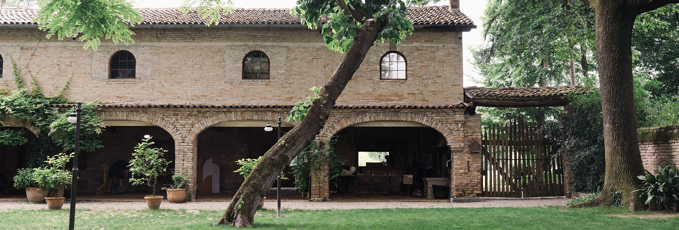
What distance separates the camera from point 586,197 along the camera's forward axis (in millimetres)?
9664

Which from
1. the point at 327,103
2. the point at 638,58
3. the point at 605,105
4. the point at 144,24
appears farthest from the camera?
the point at 638,58

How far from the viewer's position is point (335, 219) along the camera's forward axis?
8.00 metres

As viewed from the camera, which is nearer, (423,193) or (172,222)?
(172,222)

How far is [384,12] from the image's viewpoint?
7.27 m

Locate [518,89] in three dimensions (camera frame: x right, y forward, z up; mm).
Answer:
(5191, 12609, 744)

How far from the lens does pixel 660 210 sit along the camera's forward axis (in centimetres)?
826

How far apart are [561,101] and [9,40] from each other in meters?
15.6

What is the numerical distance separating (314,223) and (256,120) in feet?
17.2

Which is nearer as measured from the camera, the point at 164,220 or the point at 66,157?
the point at 164,220

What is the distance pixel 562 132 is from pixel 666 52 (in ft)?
24.5

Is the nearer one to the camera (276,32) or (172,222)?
(172,222)

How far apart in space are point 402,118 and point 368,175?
127 inches

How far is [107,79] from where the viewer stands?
40.0 ft

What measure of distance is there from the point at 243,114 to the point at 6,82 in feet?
22.2

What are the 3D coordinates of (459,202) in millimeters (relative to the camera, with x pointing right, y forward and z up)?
(3223, 11656, -2340)

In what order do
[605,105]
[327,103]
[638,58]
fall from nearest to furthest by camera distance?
[327,103]
[605,105]
[638,58]

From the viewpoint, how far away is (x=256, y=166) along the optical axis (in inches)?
284

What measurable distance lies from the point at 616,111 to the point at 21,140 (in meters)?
14.4

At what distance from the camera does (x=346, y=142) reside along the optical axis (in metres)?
15.1

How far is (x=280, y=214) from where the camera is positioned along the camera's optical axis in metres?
8.69

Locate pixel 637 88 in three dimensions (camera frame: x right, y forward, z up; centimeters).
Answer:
(776, 1132, 68)

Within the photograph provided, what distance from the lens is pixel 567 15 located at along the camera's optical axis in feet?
39.4
